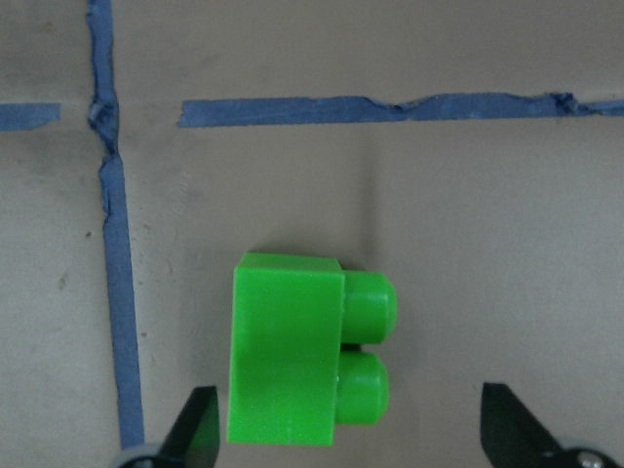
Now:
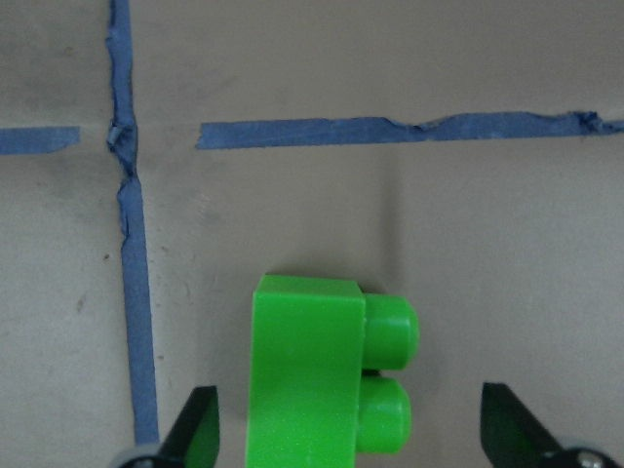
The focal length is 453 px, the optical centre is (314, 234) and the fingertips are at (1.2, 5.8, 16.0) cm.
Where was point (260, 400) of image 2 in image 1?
[242, 375]
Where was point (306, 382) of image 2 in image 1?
[286, 356]
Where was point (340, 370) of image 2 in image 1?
[319, 344]
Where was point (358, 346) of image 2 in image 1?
[337, 321]
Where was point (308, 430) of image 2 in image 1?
[288, 403]
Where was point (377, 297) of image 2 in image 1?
[357, 274]
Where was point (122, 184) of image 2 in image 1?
[103, 162]
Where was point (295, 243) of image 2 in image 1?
[277, 221]
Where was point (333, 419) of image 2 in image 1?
[313, 393]
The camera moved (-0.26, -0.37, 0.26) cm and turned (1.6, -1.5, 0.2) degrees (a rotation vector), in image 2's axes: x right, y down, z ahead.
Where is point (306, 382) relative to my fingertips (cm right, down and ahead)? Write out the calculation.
Match in image 1: (286, 356)
Lens distortion: small, but the shift is too small to rely on once the turn is undone
Depth ≈ 15.3 cm
Right of the camera = (x - centre x) × depth / focal length = (306 - 314) × 15.3 / 453 = -0.3 cm
Down from the camera = (y - centre y) × depth / focal length = (382 - 234) × 15.3 / 453 = 5.0 cm
Offset = (right, down, depth) - fingertips = (-0.3, 5.0, 15.3) - (1.2, 5.8, 16.0) = (-1.5, -0.8, -0.7) cm
Is that point where the fingertips would close? yes
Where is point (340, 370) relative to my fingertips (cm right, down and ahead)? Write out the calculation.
Match in image 1: (319, 344)
Lens distortion: small, but the shift is too small to rely on once the turn is undone
Depth ≈ 15.3 cm
Right of the camera = (x - centre x) × depth / focal length = (340 - 314) × 15.3 / 453 = 0.9 cm
Down from the camera = (y - centre y) × depth / focal length = (370 - 234) × 15.3 / 453 = 4.6 cm
Offset = (right, down, depth) - fingertips = (0.9, 4.6, 15.3) - (1.2, 5.8, 16.0) = (-0.3, -1.2, -0.7) cm
Is that point where the fingertips would close? maybe
